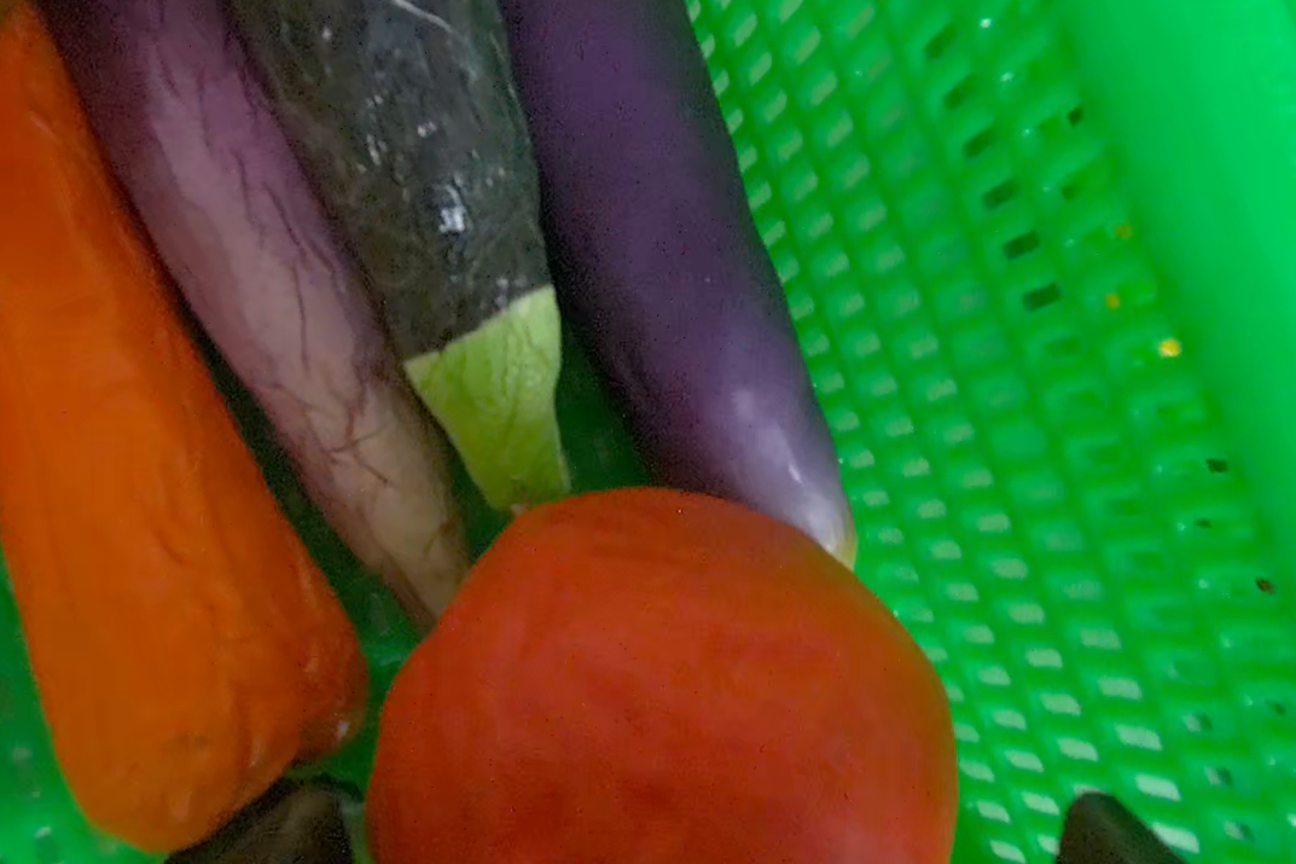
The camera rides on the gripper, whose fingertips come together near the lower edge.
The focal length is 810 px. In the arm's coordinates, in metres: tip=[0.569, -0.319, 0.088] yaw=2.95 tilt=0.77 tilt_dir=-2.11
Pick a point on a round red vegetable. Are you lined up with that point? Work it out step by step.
Round red vegetable: at (664, 786)
Where the gripper would land if lowered straight down: (700, 846)
Error right in the image ≈ -0.009 m
Error up in the image ≈ 0.010 m
Image right, in the arm's axes = (cos(yaw), sin(yaw)) = (cos(2.95), sin(2.95)) = (-0.982, 0.190)
Image up, in the arm's axes = (-sin(yaw), cos(yaw)) = (-0.190, -0.982)
Move = error right × image right + error up × image up = -0.009 × (-0.982, 0.190) + 0.010 × (-0.190, -0.982) = (0.007, -0.012) m
Goal = tip + move = (0.569, -0.319) + (0.007, -0.012) = (0.576, -0.331) m
Length of the move = √(0.007² + (-0.012)²) = 0.014 m
Lined up (within 0.02 m)? 0.014 < 0.02, so yes
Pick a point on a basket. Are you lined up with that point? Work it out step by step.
Basket: at (1228, 558)
Where the gripper would land if lowered straight down: (700, 846)
Error right in the image ≈ 0.055 m
Error up in the image ≈ 0.030 m
Image right, in the arm's axes = (cos(yaw), sin(yaw)) = (cos(2.95), sin(2.95)) = (-0.982, 0.190)
Image up, in the arm's axes = (-sin(yaw), cos(yaw)) = (-0.190, -0.982)
Move = error right × image right + error up × image up = 0.055 × (-0.982, 0.190) + 0.030 × (-0.190, -0.982) = (-0.060, -0.019) m
Goal = tip + move = (0.569, -0.319) + (-0.060, -0.019) = (0.509, -0.338) m
Length of the move = √((-0.060)² + (-0.019)²) = 0.063 m
Lined up (within 0.02 m)? 0.063 ≥ 0.02, so no
